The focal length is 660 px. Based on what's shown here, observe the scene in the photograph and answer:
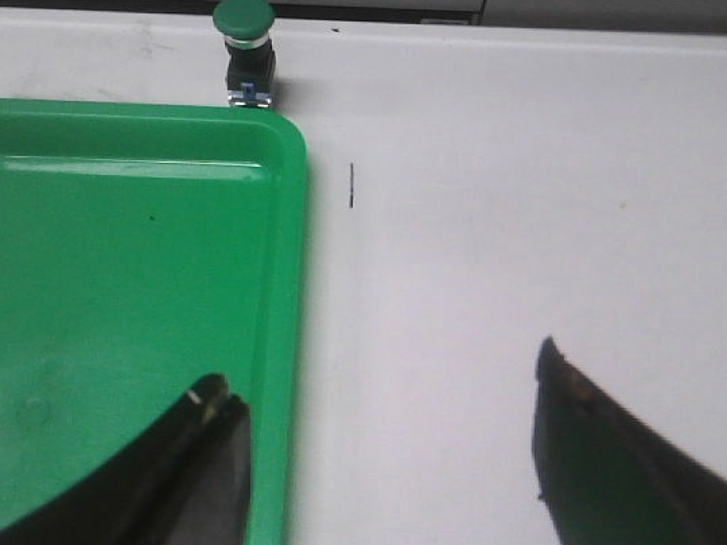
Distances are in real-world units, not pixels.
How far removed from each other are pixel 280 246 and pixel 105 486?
0.991 ft

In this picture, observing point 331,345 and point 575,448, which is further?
point 331,345

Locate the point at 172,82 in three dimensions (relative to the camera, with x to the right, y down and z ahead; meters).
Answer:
(-0.138, -0.138, 0.479)

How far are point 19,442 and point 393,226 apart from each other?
0.776 ft

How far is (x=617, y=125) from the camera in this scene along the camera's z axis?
481mm

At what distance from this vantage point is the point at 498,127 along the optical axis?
0.47 metres

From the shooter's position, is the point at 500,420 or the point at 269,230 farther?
the point at 269,230

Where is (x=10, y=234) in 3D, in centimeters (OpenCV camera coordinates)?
(-21.0, -2.3, 40.1)

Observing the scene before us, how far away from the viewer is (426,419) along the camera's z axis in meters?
0.36

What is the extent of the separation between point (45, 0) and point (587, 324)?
0.47m

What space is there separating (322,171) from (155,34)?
0.18m

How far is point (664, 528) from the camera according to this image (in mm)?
68

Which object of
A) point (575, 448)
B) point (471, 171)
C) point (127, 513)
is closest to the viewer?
point (127, 513)

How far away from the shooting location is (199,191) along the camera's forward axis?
0.42m

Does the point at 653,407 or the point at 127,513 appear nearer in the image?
the point at 127,513

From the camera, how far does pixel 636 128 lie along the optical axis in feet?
1.58

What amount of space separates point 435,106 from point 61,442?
12.67 inches

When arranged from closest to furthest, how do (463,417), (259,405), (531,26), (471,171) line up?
1. (259,405)
2. (463,417)
3. (471,171)
4. (531,26)

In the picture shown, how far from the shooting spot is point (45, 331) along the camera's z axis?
0.37 m

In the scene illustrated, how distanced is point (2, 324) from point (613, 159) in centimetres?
40.0

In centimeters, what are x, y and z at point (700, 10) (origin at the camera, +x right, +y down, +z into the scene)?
(27.2, -21.1, 52.4)

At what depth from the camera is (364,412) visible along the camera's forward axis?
1.178ft

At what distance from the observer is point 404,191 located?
1.439 ft
